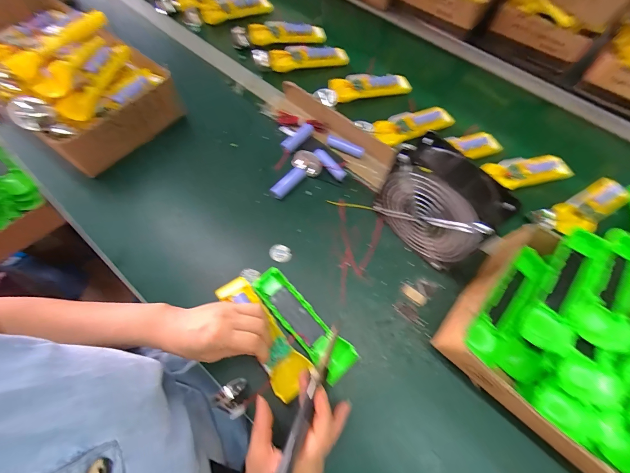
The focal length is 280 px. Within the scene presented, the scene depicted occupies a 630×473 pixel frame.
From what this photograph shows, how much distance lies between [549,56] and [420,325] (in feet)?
2.405

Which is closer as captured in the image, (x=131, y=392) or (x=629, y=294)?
(x=131, y=392)

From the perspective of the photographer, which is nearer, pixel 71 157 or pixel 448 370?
pixel 448 370

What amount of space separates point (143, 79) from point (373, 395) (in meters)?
0.595

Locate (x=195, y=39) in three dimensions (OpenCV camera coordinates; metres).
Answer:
(-0.260, -0.429, 0.622)

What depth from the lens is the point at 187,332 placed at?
303 mm

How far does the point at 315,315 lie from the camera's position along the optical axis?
0.382m

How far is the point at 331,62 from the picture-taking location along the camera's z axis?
2.033ft

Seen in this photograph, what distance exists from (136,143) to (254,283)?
0.322 meters

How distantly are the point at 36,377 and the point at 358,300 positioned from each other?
33.2 centimetres

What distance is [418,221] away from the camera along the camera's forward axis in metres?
0.387

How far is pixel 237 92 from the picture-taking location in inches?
23.37

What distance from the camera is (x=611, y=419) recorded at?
11.42 inches

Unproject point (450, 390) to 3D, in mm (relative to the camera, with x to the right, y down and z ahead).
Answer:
(174, 198, 365)

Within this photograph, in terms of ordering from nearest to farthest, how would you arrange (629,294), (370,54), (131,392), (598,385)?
(131,392) → (598,385) → (629,294) → (370,54)

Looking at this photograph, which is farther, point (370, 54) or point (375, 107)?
point (370, 54)

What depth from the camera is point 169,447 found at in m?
0.223

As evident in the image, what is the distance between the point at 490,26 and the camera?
69.4cm

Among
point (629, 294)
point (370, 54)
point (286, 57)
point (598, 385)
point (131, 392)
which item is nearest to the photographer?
point (131, 392)

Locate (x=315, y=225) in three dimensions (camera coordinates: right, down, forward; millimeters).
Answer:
(1, -18, 459)

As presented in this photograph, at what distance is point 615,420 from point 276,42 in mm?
816

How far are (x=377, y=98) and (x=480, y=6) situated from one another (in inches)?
13.80

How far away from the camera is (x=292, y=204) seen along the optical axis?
474mm
